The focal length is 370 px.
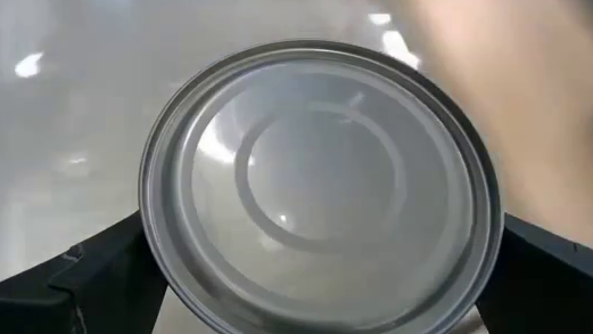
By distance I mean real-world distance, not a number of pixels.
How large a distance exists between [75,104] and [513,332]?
0.974 ft

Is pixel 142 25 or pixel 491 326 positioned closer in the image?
pixel 491 326

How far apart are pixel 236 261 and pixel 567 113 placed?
0.256 metres

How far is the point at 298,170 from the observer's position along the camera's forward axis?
0.085 m

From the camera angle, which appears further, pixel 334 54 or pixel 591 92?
pixel 591 92

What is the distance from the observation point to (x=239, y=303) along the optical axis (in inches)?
3.02

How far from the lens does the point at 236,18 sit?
0.367 meters

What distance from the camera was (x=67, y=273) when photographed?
6.3 cm

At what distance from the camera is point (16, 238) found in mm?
225

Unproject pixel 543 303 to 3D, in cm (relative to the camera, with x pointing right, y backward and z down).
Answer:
(4.8, -7.3, 2.7)

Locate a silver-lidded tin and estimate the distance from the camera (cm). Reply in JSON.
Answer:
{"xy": [315, 189], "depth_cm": 8.4}

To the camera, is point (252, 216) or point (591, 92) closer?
point (252, 216)

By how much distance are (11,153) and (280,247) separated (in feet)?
0.817

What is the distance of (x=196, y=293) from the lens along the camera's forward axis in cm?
7.6

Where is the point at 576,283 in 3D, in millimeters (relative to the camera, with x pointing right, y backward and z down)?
(49, -66, 20)

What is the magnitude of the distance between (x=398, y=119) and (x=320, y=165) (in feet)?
0.073

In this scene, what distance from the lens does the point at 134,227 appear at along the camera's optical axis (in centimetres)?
8.3

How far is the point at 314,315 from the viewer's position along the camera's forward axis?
76 mm
